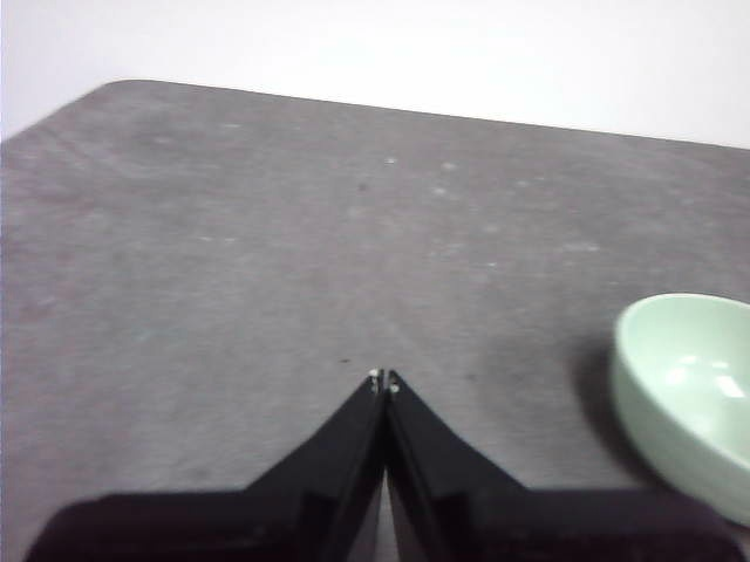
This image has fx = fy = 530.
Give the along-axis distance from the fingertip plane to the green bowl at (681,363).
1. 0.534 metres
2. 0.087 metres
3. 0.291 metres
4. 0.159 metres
4.
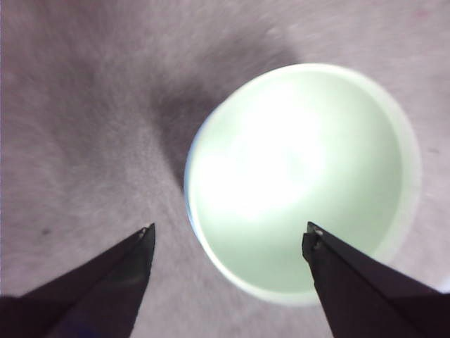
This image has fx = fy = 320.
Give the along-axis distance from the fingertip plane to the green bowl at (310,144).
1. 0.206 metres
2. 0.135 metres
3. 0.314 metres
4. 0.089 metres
2.
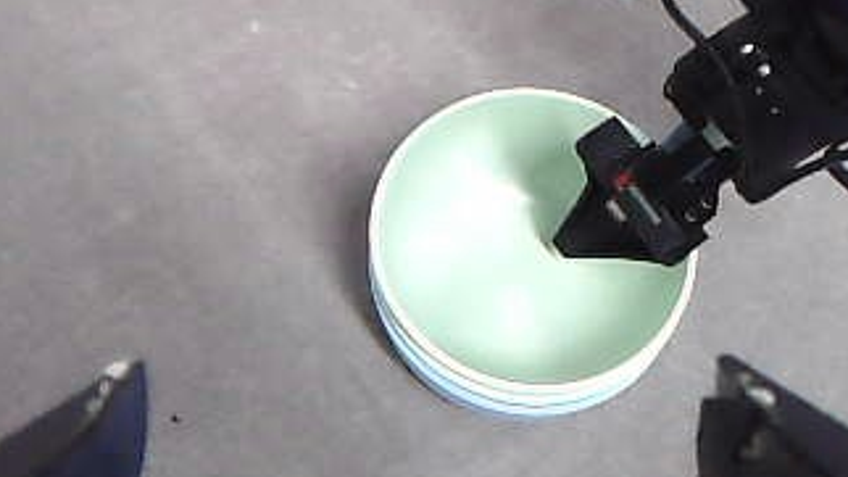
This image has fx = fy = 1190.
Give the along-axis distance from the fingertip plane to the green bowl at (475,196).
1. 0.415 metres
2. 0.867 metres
1.
